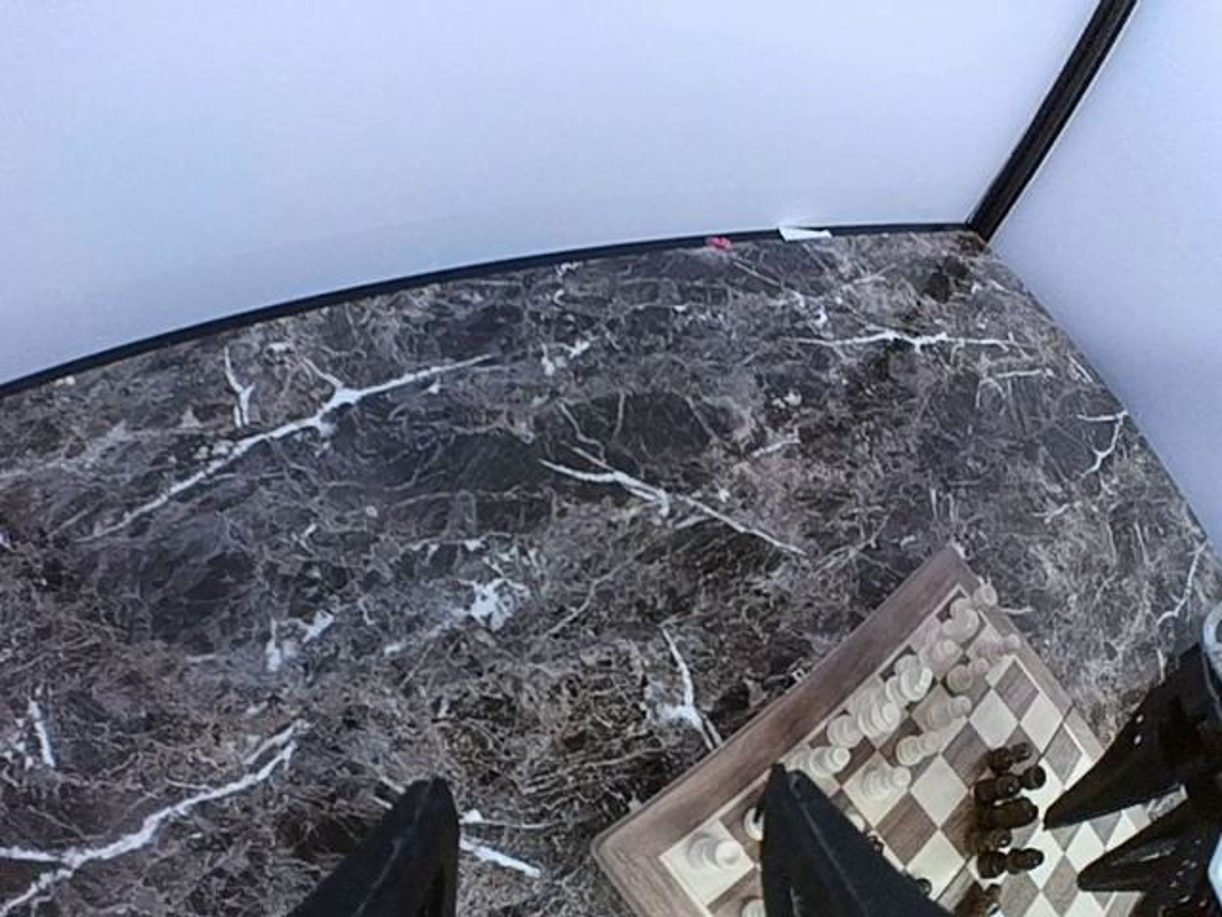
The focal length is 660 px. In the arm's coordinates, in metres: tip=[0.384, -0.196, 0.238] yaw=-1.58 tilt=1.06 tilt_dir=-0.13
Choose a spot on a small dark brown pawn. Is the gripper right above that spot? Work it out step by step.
Small dark brown pawn: pixel (990, 791)
Spot straight below the gripper: (516, 853)
Offset right in the image ≈ 0.251 m
Offset up in the image ≈ 0.008 m
Image right, in the arm's axes = (cos(yaw), sin(yaw)) = (cos(-1.58), sin(-1.58)) = (-0.009, -1.000)
Image up, in the arm's axes = (-sin(yaw), cos(yaw)) = (1.000, -0.009)
Move = offset right × image right + offset up × image up = 0.251 × (-0.009, -1.000) + 0.008 × (1.000, -0.009) = (0.006, -0.251) m
New position = tip + move = (0.384, -0.196) + (0.006, -0.251) = (0.390, -0.447) m
Length of the move = √(0.006² + (-0.251)²) = 0.251 m
Lined up (within 0.02 m)? 0.251 ≥ 0.02, so no
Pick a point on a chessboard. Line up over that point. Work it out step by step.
Chessboard: pixel (1020, 705)
Spot straight below the gripper: (516, 853)
Offset right in the image ≈ 0.297 m
Offset up in the image ≈ 0.058 m
Image right, in the arm's axes = (cos(yaw), sin(yaw)) = (cos(-1.58), sin(-1.58)) = (-0.009, -1.000)
Image up, in the arm's axes = (-sin(yaw), cos(yaw)) = (1.000, -0.009)
Move = offset right × image right + offset up × image up = 0.297 × (-0.009, -1.000) + 0.058 × (1.000, -0.009) = (0.055, -0.298) m
New position = tip + move = (0.384, -0.196) + (0.055, -0.298) = (0.439, -0.494) m
Length of the move = √(0.055² + (-0.298)²) = 0.303 m
Lined up already (within 0.02 m)? 0.303 ≥ 0.02, so no
